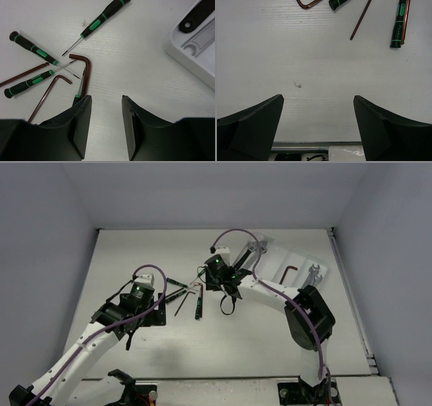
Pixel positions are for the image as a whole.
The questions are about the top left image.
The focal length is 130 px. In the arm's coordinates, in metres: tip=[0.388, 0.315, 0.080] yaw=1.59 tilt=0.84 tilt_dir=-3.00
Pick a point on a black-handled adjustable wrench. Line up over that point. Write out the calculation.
Black-handled adjustable wrench: at (193, 18)
Going straight down, the gripper lands at: (113, 90)
Gap right in the picture ≈ 0.121 m
Gap up in the picture ≈ 0.110 m
Picture right, in the arm's axes = (cos(yaw), sin(yaw)) = (cos(1.59), sin(1.59)) = (-0.019, 1.000)
Picture up, in the arm's axes = (-sin(yaw), cos(yaw)) = (-1.000, -0.019)
Move = gap right × picture right + gap up × picture up = 0.121 × (-0.019, 1.000) + 0.110 × (-1.000, -0.019) = (-0.112, 0.119) m
New position = tip + move = (0.388, 0.315) + (-0.112, 0.119) = (0.276, 0.434) m
Length of the move = √((-0.112)² + 0.119²) = 0.163 m
Already lined up (within 0.02 m)? 0.163 ≥ 0.02, so no
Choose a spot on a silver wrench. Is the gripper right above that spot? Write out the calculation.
Silver wrench: at (201, 37)
Going straight down, the gripper lands at: (113, 90)
Gap right in the picture ≈ 0.134 m
Gap up in the picture ≈ 0.081 m
Picture right, in the arm's axes = (cos(yaw), sin(yaw)) = (cos(1.59), sin(1.59)) = (-0.019, 1.000)
Picture up, in the arm's axes = (-sin(yaw), cos(yaw)) = (-1.000, -0.019)
Move = gap right × picture right + gap up × picture up = 0.134 × (-0.019, 1.000) + 0.081 × (-1.000, -0.019) = (-0.084, 0.132) m
New position = tip + move = (0.388, 0.315) + (-0.084, 0.132) = (0.304, 0.447) m
Length of the move = √((-0.084)² + 0.132²) = 0.156 m
Lined up (within 0.02 m)? 0.156 ≥ 0.02, so no
